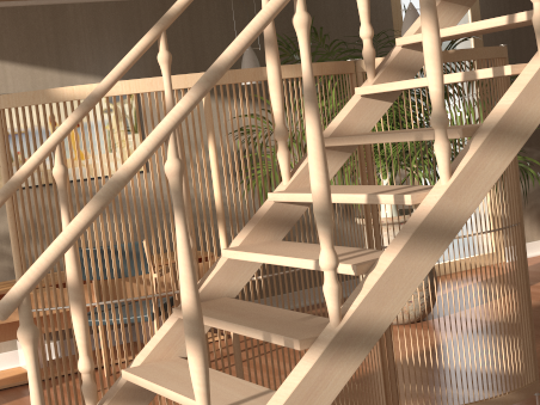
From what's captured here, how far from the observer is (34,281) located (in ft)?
8.07

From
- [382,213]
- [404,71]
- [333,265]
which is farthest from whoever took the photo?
[382,213]

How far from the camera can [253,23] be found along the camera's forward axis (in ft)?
8.98

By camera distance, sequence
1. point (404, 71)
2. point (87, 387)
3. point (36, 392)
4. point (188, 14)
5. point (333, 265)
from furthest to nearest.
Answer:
point (188, 14) > point (404, 71) > point (87, 387) > point (333, 265) > point (36, 392)

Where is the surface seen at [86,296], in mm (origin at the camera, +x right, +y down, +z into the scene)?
(-1117, 575, 6449)

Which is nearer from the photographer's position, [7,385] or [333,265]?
[333,265]

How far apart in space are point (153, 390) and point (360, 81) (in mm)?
1670

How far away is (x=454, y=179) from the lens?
303cm

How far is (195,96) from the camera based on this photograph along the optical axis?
265 cm

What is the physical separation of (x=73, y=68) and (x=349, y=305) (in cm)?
470

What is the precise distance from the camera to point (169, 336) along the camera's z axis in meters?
3.62

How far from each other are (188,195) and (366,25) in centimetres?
97

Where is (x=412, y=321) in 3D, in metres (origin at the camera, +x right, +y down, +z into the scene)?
(0.93, 0.78, 6.92)

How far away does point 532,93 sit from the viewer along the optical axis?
3.17 meters

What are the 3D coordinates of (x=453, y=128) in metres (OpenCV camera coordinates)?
(0.55, -0.22, 3.20)

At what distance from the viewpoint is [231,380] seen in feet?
10.5

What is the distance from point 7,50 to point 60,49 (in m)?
0.36

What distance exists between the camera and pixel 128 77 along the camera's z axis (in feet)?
24.2

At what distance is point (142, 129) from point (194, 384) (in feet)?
16.1

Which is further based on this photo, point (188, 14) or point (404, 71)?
point (188, 14)

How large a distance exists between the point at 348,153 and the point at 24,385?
3371 mm

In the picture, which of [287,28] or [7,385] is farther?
[287,28]

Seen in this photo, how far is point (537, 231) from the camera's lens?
9.20 metres
